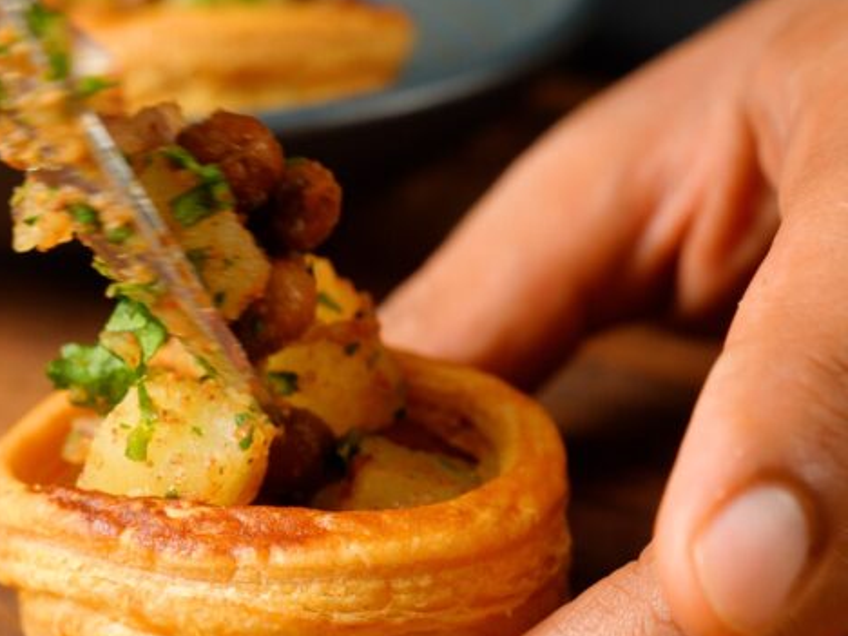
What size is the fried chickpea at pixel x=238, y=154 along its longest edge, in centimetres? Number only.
1.1
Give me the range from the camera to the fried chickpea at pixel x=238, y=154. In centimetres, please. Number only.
30.7
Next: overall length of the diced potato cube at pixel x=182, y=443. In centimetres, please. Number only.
1.8
